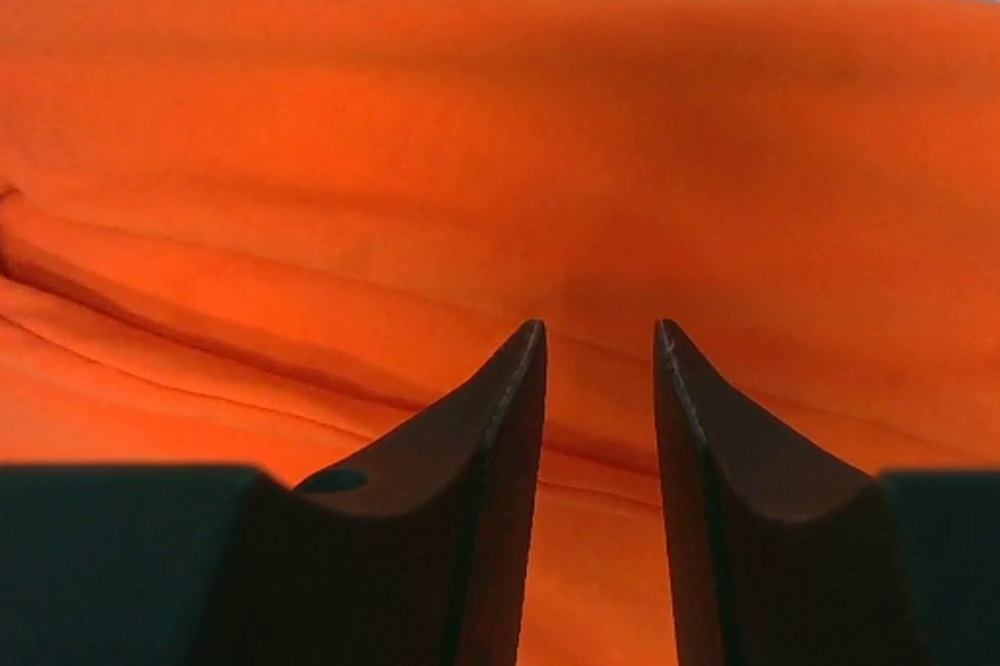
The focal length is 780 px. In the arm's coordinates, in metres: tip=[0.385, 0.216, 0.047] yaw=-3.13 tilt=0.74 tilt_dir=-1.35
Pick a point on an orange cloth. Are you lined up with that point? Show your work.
Orange cloth: at (316, 123)
Where the gripper would land if lowered straight down: (620, 306)
Offset right in the picture ≈ -0.071 m
Offset up in the picture ≈ 0.041 m
Picture right, in the arm's axes = (cos(yaw), sin(yaw)) = (cos(-3.13), sin(-3.13)) = (-1.000, -0.012)
Picture up, in the arm's axes = (-sin(yaw), cos(yaw)) = (0.012, -1.000)
Move = offset right × picture right + offset up × picture up = -0.071 × (-1.000, -0.012) + 0.041 × (0.012, -1.000) = (0.071, -0.040) m
Goal = tip + move = (0.385, 0.216) + (0.071, -0.040) = (0.456, 0.176) m
Length of the move = √(0.071² + (-0.040)²) = 0.081 m
Lined up (within 0.02 m)? 0.081 ≥ 0.02, so no
